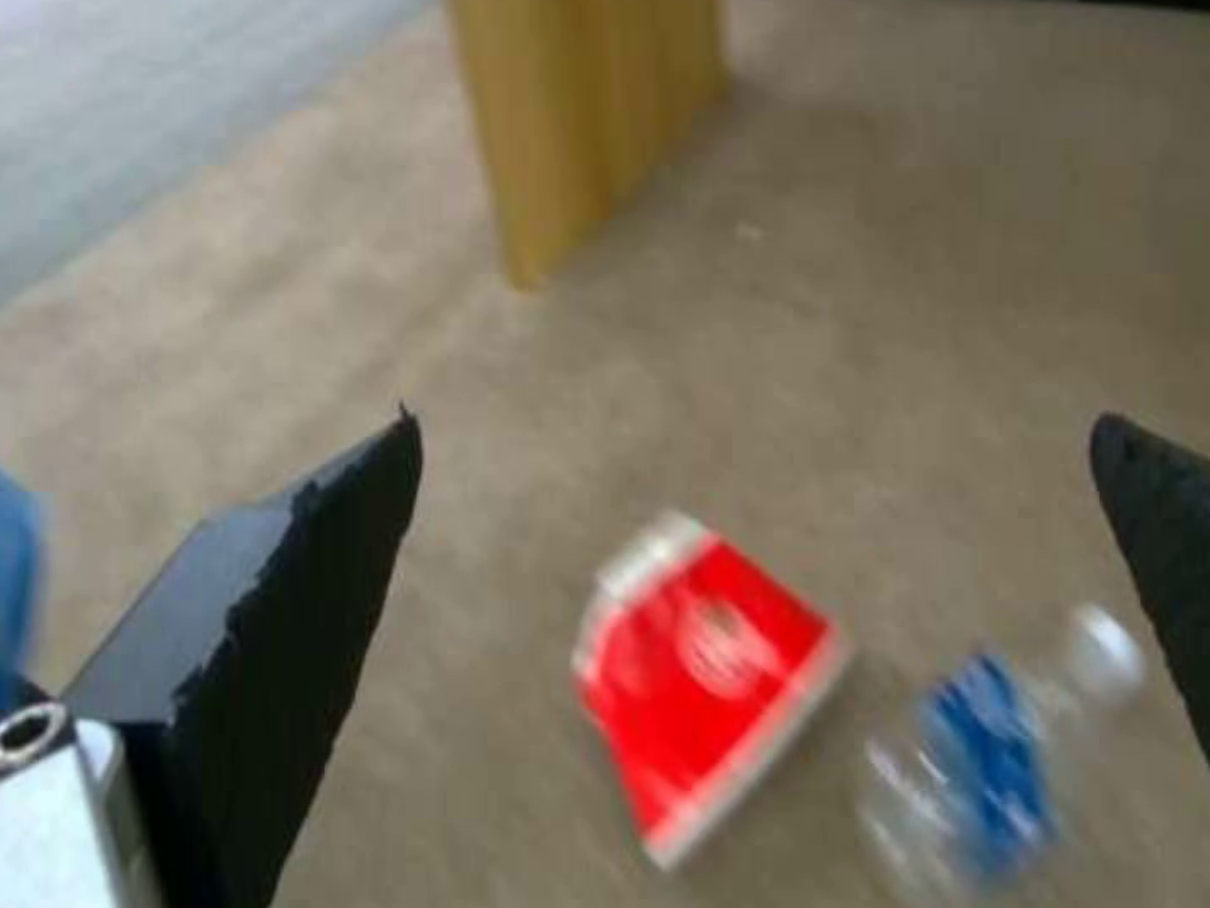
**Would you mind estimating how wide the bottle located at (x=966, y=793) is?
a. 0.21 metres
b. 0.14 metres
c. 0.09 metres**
c

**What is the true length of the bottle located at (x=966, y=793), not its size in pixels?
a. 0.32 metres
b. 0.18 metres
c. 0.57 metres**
b

